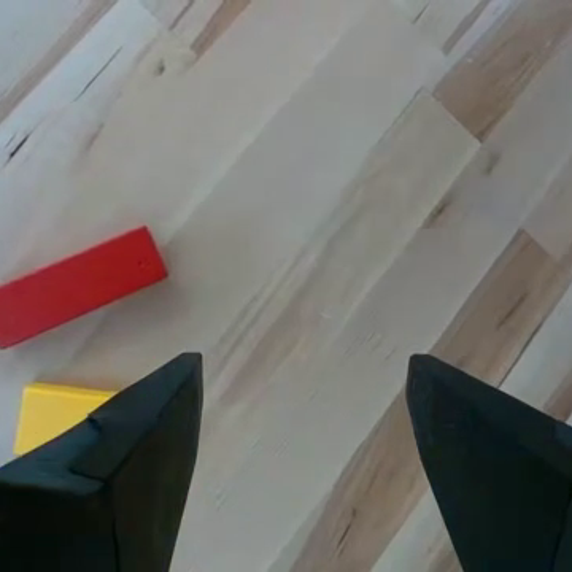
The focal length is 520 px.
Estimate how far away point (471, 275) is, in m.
0.267
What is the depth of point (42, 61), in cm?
22.7
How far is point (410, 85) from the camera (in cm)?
26.1
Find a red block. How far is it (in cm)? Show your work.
Pixel: (35, 302)
Opposite edges: (61, 261), (83, 314)
Span in the image = √((83 - 61)² + (314 - 261)²) = 57 px
Real span ≈ 2.4 cm
Depth = focal length · real span / span in the image = 520 · 2.4 / 57 = 21.9 cm
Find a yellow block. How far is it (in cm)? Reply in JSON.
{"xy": [57, 405], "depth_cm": 21.5}
